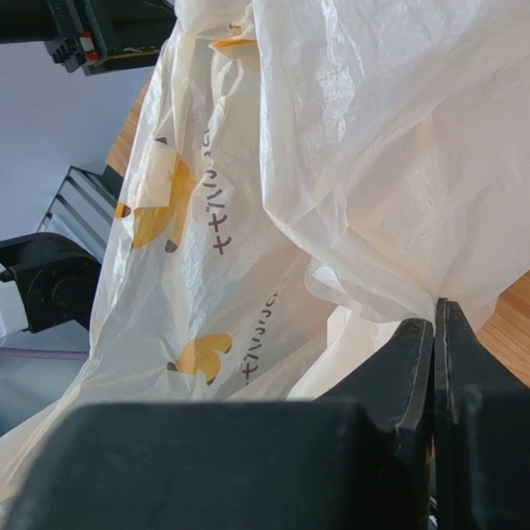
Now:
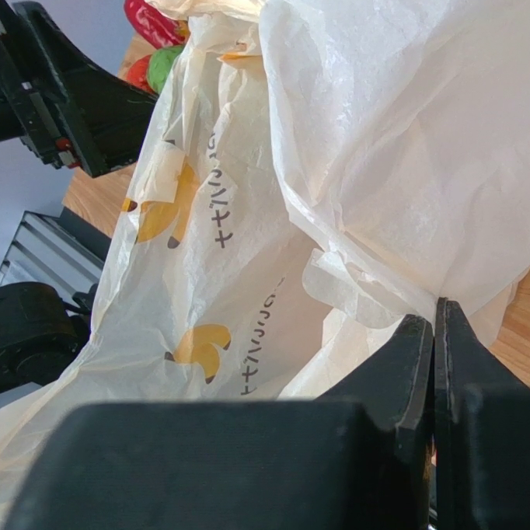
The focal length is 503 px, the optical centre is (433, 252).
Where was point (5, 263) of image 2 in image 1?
[48, 216]
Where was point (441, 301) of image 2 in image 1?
on the gripper
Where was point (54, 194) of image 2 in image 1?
[99, 153]
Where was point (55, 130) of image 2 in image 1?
moved
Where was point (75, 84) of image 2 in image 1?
moved
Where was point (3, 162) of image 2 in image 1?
[53, 116]
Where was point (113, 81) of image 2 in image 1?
moved
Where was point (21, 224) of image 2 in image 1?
[65, 179]
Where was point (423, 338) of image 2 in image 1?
on the gripper
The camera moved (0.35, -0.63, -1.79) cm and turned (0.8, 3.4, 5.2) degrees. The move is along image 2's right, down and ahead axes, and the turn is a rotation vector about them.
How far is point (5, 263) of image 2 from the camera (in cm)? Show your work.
Match in image 1: (48, 216)
Lens distortion: too large to triangulate
Depth ≈ 69.1 cm
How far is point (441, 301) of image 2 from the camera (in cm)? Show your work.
Match in image 1: it moves with the camera, so can't triangulate
Depth ≈ 14.1 cm
